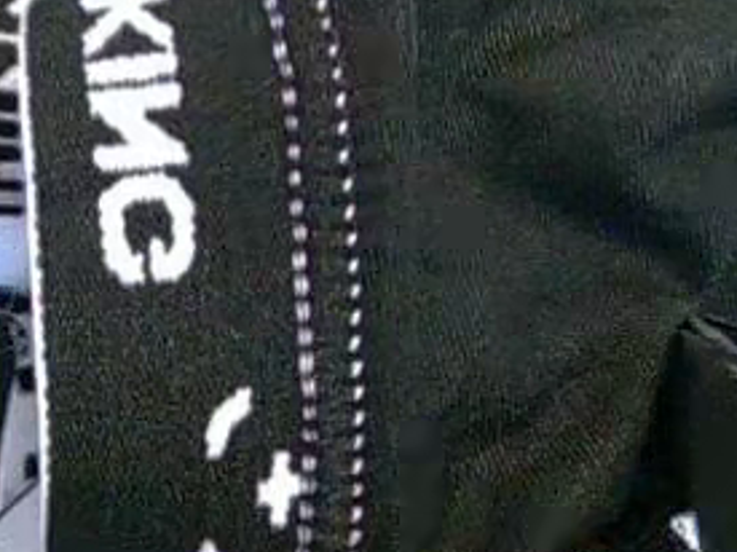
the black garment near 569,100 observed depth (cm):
10
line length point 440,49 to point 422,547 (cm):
5
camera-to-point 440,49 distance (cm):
10
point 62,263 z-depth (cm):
9
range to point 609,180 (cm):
11
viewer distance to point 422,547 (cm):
11
